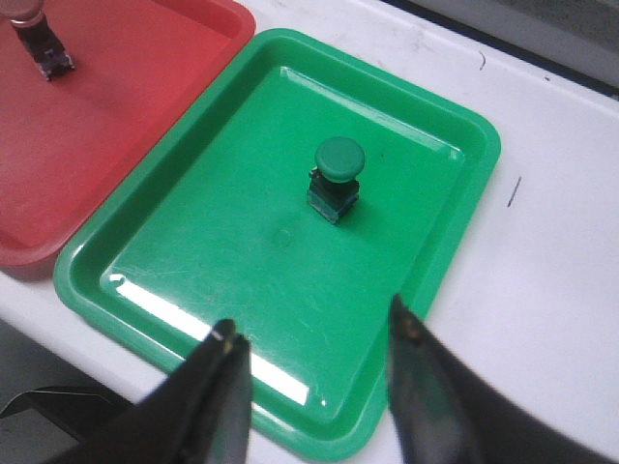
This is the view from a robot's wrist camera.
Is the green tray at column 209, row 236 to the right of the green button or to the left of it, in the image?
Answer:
Left
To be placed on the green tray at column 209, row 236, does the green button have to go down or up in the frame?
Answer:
Down
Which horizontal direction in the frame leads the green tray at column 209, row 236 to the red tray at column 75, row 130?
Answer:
Left
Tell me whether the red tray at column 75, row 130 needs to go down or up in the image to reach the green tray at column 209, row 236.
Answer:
Down
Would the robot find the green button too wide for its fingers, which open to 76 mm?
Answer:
No
